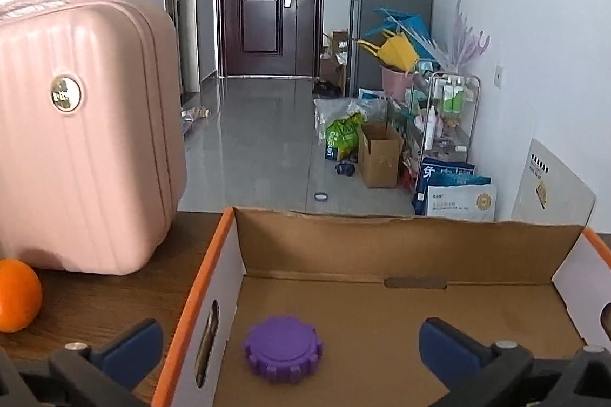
Q: After turning this image 90 degrees to the right, is the pink suitcase at pixel column 41, row 133 in the bottom or top half?
A: top
Q: Which side of the photo is the pink suitcase at pixel column 41, row 133 not on, right or left?
A: right
